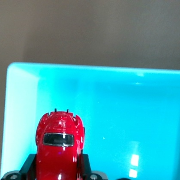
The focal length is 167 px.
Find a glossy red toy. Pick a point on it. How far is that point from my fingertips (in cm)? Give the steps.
Where the fingertips would meet: at (59, 163), depth: about 16.4 cm
Glossy red toy: at (58, 162), depth: about 13.8 cm
Forward = object depth - fingertip depth = 13.8 - 16.4 = -2.6 cm
Right of the fingertips: about 0.2 cm
Down from the fingertips: about -1.0 cm
Straight-line distance = sqrt(forward^2 + right^2 + down^2) = sqrt((-2.6)^2 + 0.2^2 + (-1.0)^2) = 2.8 cm
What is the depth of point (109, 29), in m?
0.305
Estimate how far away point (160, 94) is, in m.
0.295
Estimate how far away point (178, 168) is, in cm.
29.5
